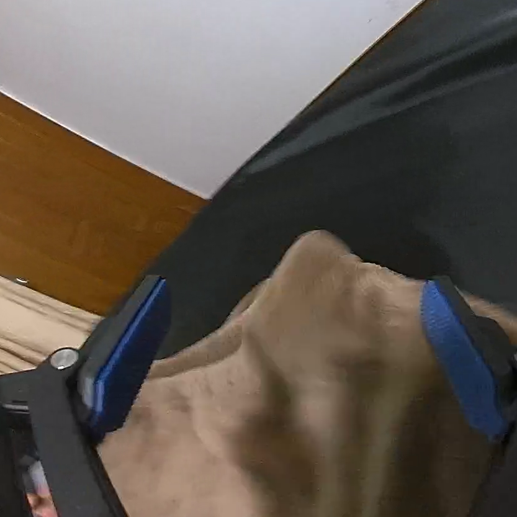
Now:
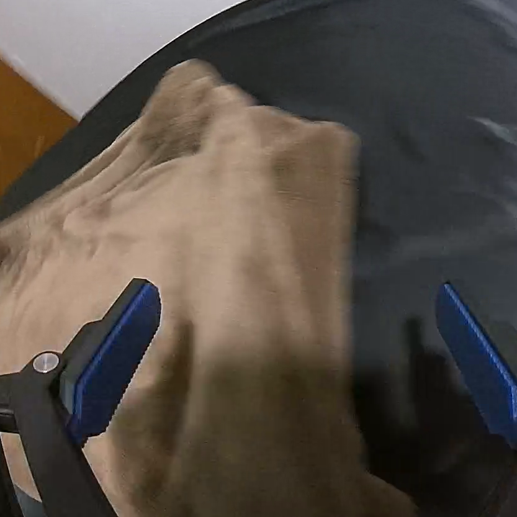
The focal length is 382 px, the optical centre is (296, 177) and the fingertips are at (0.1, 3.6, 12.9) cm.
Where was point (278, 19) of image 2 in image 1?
[392, 117]
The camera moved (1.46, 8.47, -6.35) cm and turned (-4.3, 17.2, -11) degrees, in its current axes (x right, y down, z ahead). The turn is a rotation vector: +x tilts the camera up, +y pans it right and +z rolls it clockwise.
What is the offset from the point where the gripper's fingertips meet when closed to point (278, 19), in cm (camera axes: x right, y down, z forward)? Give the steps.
Same point in image 1: (392, 117)
Lens distortion: too large to triangulate
Estimated depth ≈ 30.4 cm
Right of the camera ≈ -1.6 cm
Down from the camera ≈ -13.5 cm
Offset = (right, down, depth) − fingertips = (-1.6, -13.5, 30.4) − (0.1, 3.6, 12.9) = (-1.7, -17.1, 17.5) cm
Would closing now pinch that exact spot? no
